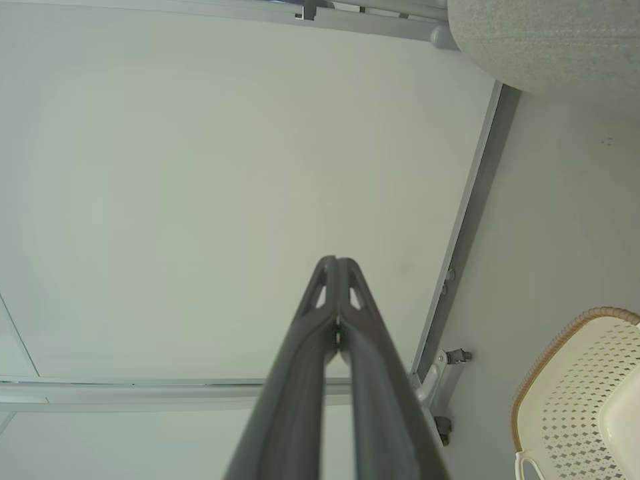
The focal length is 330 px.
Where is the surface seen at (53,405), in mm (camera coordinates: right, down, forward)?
(-757, 469, 911)

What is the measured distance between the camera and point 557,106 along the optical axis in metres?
0.60

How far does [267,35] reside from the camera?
61.1 cm

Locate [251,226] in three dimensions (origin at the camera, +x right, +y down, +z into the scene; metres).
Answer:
(-0.165, -0.032, 0.790)

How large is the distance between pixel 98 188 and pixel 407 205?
27.74 inches

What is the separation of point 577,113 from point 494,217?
0.29m

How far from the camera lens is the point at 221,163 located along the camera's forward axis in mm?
717

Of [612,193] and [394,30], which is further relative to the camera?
[394,30]

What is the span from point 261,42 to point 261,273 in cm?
52.3

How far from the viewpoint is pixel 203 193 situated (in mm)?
745

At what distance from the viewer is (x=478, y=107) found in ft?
2.26

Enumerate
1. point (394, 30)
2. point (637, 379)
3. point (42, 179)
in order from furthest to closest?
point (42, 179), point (394, 30), point (637, 379)

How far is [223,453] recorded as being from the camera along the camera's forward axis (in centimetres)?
81.7

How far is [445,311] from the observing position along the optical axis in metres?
1.02

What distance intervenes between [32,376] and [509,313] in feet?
4.38

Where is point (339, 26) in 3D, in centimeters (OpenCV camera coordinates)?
(3.7, -40.4, 60.9)

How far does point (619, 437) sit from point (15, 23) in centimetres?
120.8

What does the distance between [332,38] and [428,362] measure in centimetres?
97.0

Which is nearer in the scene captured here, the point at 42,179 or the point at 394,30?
the point at 394,30

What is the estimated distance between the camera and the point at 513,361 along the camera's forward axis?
0.70 meters

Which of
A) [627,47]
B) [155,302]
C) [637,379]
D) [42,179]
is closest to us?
[627,47]

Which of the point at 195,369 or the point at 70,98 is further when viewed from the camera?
the point at 195,369

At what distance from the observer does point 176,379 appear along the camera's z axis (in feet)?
3.33
